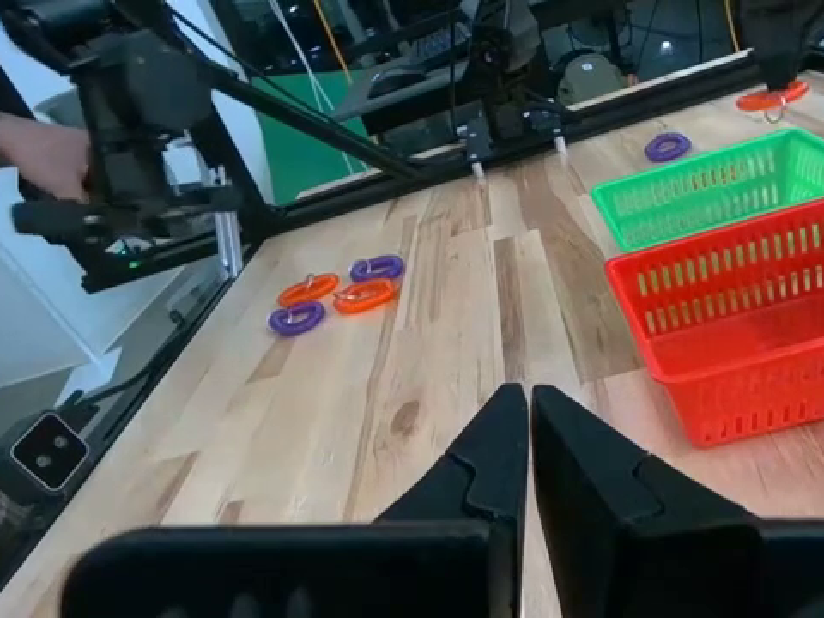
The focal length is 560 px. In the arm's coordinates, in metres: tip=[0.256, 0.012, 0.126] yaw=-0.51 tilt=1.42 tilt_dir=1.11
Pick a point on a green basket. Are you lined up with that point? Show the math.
Green basket: pixel (787, 169)
Going straight down, the gripper lands: below the image
Error right in the image ≈ 0.190 m
Error up in the image ≈ 0.308 m
Image right, in the arm's axes = (cos(yaw), sin(yaw)) = (cos(-0.51), sin(-0.51)) = (0.873, -0.488)
Image up, in the arm's axes = (-sin(yaw), cos(yaw)) = (0.488, 0.873)
Move = error right × image right + error up × image up = 0.190 × (0.873, -0.488) + 0.308 × (0.488, 0.873) = (0.316, 0.176) m
Goal = tip + move = (0.256, 0.012) + (0.316, 0.176) = (0.572, 0.188) m
Length of the move = √(0.316² + 0.176²) = 0.362 m
Lined up (within 0.02 m)? 0.362 ≥ 0.02, so no
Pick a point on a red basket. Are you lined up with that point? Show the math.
Red basket: pixel (817, 311)
Going straight down, the gripper lands: below the image
Error right in the image ≈ 0.150 m
Error up in the image ≈ 0.191 m
Image right, in the arm's axes = (cos(yaw), sin(yaw)) = (cos(-0.51), sin(-0.51)) = (0.873, -0.488)
Image up, in the arm's axes = (-sin(yaw), cos(yaw)) = (0.488, 0.873)
Move = error right × image right + error up × image up = 0.150 × (0.873, -0.488) + 0.191 × (0.488, 0.873) = (0.224, 0.094) m
Goal = tip + move = (0.256, 0.012) + (0.224, 0.094) = (0.480, 0.106) m
Length of the move = √(0.224² + 0.094²) = 0.243 m
Lined up (within 0.02 m)? 0.243 ≥ 0.02, so no
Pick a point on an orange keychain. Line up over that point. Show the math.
Orange keychain: pixel (366, 294)
Going straight down, the gripper lands: below the image
Error right in the image ≈ -0.159 m
Error up in the image ≈ 0.369 m
Image right, in the arm's axes = (cos(yaw), sin(yaw)) = (cos(-0.51), sin(-0.51)) = (0.873, -0.488)
Image up, in the arm's axes = (-sin(yaw), cos(yaw)) = (0.488, 0.873)
Move = error right × image right + error up × image up = -0.159 × (0.873, -0.488) + 0.369 × (0.488, 0.873) = (0.041, 0.400) m
Goal = tip + move = (0.256, 0.012) + (0.041, 0.400) = (0.297, 0.412) m
Length of the move = √(0.041² + 0.400²) = 0.402 m
Lined up before moving (within 0.02 m)? 0.402 ≥ 0.02, so no
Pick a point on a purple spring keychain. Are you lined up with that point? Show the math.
Purple spring keychain: pixel (294, 318)
Going straight down, the gripper lands: below the image
Error right in the image ≈ -0.230 m
Error up in the image ≈ 0.360 m
Image right, in the arm's axes = (cos(yaw), sin(yaw)) = (cos(-0.51), sin(-0.51)) = (0.873, -0.488)
Image up, in the arm's axes = (-sin(yaw), cos(yaw)) = (0.488, 0.873)
Move = error right × image right + error up × image up = -0.230 × (0.873, -0.488) + 0.360 × (0.488, 0.873) = (-0.025, 0.427) m
Goal = tip + move = (0.256, 0.012) + (-0.025, 0.427) = (0.231, 0.439) m
Length of the move = √((-0.025)² + 0.427²) = 0.428 m
Lined up (within 0.02 m)? 0.428 ≥ 0.02, so no
